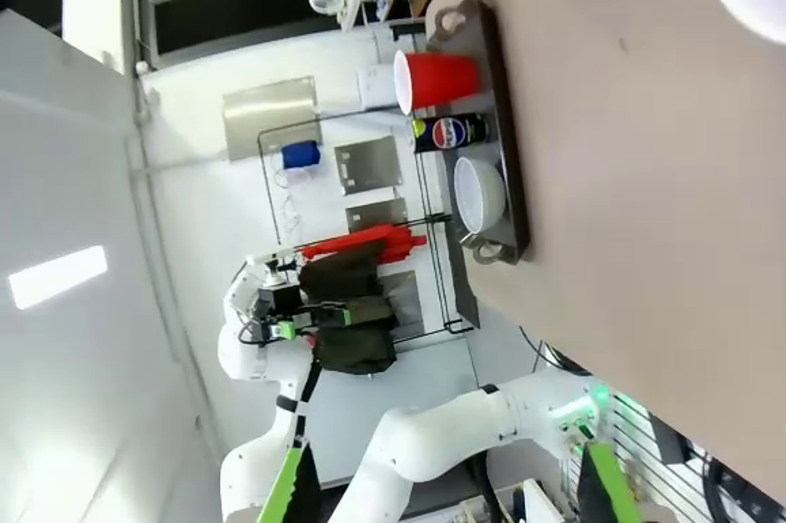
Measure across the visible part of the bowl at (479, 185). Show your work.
Physical span ≈ 10.3 cm
Opposite edges: (480, 159), (480, 232)
Apparent span = 232 − 159 = 73 px
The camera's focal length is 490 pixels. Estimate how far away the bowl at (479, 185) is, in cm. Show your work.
Distance from the camera = focal length × physical span / apparent span = 490 × 10.3 / 73 = 69.1 cm
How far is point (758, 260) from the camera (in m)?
0.292
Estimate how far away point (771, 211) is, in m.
0.269
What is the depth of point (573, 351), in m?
0.625
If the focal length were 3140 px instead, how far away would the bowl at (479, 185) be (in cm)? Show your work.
Distance from the camera = focal length × physical span / apparent span = 3140 × 10.3 / 73 = 443.0 cm
